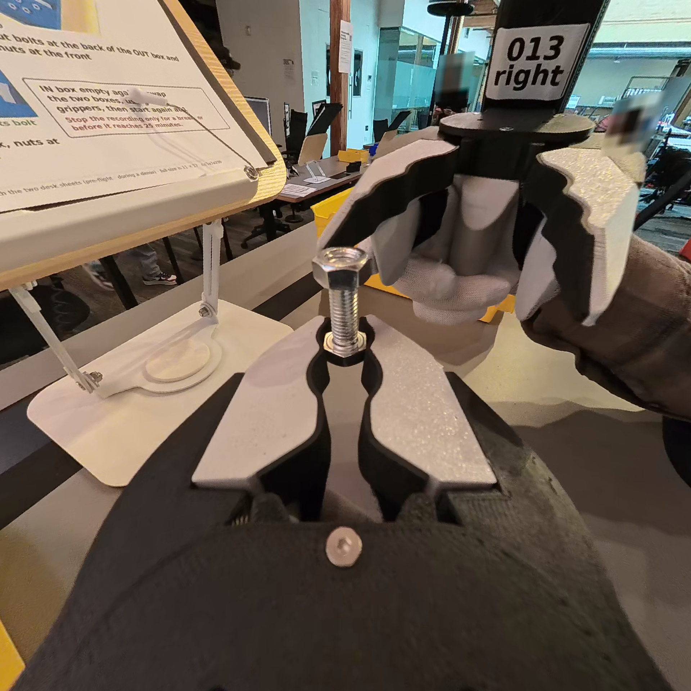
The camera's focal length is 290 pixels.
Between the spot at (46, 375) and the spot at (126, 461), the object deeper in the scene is the spot at (46, 375).
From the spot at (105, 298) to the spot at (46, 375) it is 2655 millimeters.
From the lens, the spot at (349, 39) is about 3495 millimeters away.
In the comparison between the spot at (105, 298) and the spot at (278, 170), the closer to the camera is the spot at (278, 170).
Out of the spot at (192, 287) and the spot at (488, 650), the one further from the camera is the spot at (192, 287).
